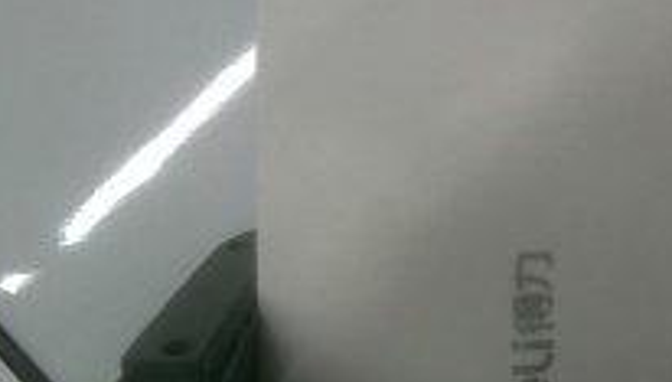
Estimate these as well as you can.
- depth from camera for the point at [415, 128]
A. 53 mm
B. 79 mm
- B. 79 mm
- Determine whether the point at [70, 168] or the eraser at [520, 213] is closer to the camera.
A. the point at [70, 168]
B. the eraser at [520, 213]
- B. the eraser at [520, 213]
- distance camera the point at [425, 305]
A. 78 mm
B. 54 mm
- A. 78 mm
